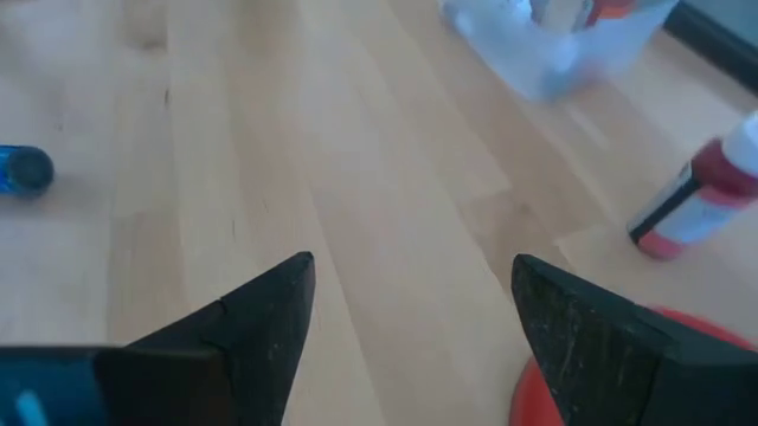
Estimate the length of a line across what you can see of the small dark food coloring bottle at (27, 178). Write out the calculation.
Real size ~ 3.7 cm
Opposite edges: (27, 146), (27, 197)
Size in the image = 197 - 146 = 51 px
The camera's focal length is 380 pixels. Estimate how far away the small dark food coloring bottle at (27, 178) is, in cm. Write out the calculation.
Distance = focal length * real size / size in the image = 380 * 3.7 / 51 = 27.6 cm
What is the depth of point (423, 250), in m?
0.251
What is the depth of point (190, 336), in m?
0.060
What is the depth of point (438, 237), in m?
0.256
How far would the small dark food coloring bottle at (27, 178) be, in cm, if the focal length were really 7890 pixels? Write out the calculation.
Distance = focal length * real size / size in the image = 7890 * 3.7 / 51 = 572.4 cm
